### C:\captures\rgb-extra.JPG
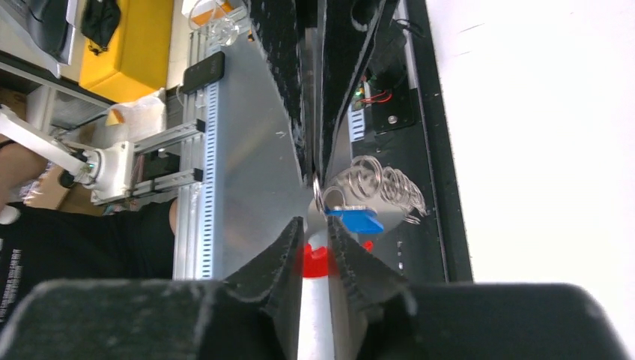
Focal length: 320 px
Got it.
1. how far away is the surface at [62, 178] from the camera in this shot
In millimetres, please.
806 mm
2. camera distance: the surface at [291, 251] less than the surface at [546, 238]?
Yes
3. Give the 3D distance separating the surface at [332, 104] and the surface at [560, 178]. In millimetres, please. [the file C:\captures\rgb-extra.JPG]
425 mm
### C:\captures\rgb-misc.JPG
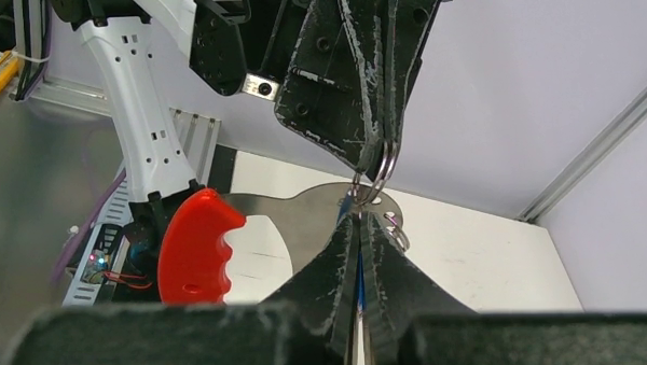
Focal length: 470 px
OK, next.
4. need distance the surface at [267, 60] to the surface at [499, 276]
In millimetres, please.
744 mm
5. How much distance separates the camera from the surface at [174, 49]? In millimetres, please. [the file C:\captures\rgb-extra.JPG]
2265 mm
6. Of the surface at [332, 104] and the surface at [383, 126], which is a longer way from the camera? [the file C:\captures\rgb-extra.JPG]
The surface at [383, 126]
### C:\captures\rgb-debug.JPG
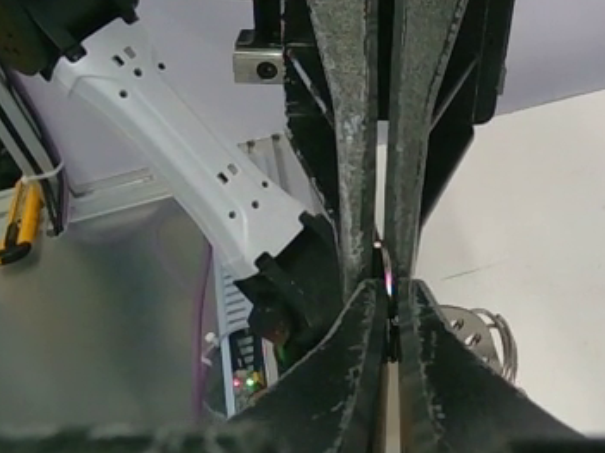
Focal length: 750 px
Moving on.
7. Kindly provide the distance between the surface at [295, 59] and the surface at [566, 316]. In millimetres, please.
495 mm
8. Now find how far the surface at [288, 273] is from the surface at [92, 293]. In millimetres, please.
282 mm
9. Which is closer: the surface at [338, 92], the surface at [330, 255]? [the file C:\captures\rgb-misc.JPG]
The surface at [330, 255]
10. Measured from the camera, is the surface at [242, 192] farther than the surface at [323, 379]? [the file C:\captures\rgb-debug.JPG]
Yes
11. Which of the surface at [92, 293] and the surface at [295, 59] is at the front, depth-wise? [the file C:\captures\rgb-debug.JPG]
The surface at [295, 59]
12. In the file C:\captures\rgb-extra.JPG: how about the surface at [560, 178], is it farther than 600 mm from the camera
No
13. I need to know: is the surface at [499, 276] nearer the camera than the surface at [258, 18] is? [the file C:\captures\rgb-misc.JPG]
No
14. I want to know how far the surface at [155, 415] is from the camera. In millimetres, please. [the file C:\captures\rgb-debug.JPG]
649 mm
